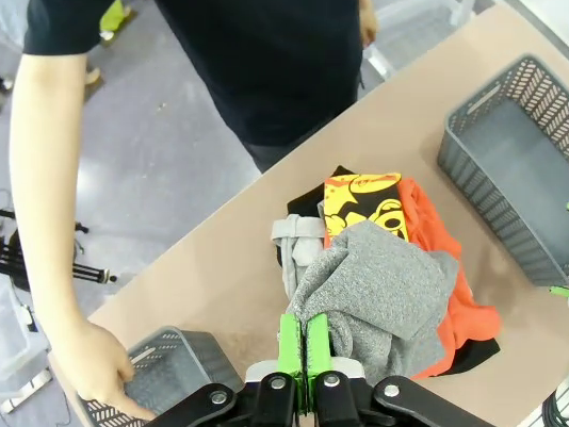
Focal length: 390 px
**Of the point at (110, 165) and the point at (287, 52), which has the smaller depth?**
Measured from the camera, the closer of the point at (110, 165) and the point at (287, 52) is the point at (287, 52).

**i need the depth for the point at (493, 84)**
From the lens, the point at (493, 84) is about 0.494m away.

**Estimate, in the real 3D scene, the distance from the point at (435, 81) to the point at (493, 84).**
The actual distance between the point at (435, 81) and the point at (493, 84) is close to 0.147m.

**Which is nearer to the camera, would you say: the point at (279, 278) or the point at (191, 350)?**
From the camera's viewpoint, the closer of the point at (279, 278) and the point at (191, 350) is the point at (191, 350).

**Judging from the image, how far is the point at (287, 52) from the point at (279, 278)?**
The straight-line distance between the point at (287, 52) and the point at (279, 278) is 0.339m.

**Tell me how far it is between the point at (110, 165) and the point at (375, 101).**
A string stretched from the point at (110, 165) to the point at (375, 101) would measure 1.523m.

